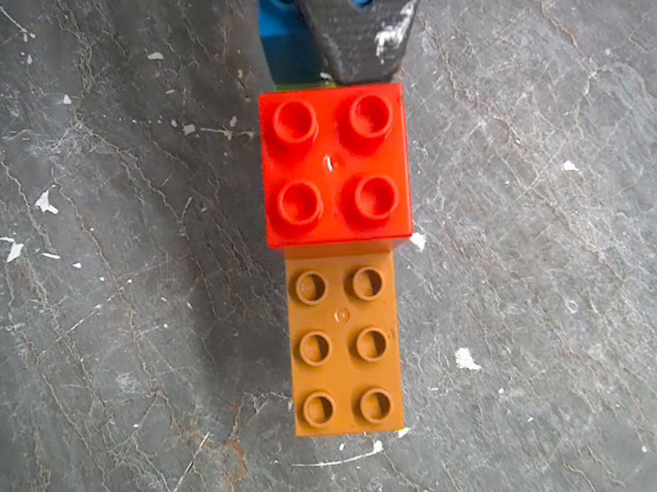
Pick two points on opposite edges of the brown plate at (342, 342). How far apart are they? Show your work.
Actual span ~ 2.8 cm
Edge pixels: (290, 342), (398, 336)
Span in pixels = sqrt((398 - 290)**2 + (342 - 336)**2) = 108 px
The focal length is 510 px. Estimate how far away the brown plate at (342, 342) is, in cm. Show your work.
Distance from the camera = focal length * actual span / span in pixels = 510 * 2.8 / 108 = 13.2 cm
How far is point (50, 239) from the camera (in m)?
0.23
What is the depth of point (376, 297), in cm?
13.0
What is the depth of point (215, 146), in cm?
22.7
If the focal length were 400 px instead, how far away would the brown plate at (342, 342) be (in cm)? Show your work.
Distance from the camera = focal length * actual span / span in pixels = 400 * 2.8 / 108 = 10.4 cm
